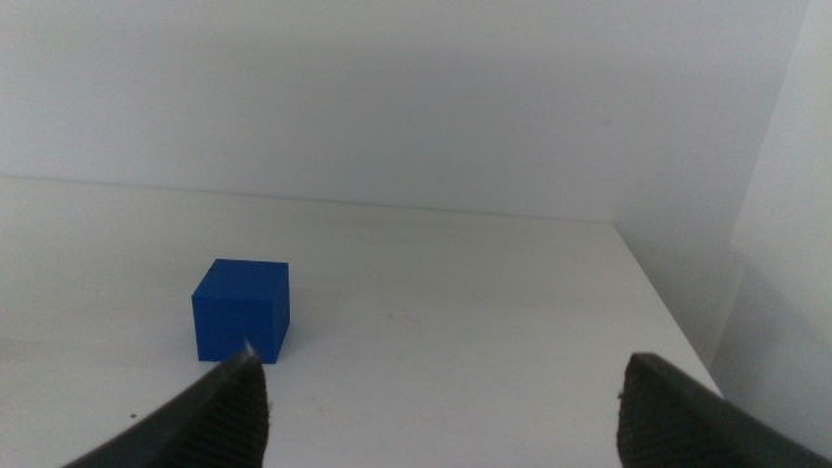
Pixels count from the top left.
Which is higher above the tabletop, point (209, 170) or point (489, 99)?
point (489, 99)
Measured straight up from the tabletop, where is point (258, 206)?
0.0 inches
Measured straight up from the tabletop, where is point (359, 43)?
6.8 inches
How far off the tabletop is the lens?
9.9 inches
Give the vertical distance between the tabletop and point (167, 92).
4.2 inches
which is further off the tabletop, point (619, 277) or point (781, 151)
point (781, 151)
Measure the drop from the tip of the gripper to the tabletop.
6.8 inches
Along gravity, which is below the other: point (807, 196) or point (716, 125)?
point (807, 196)
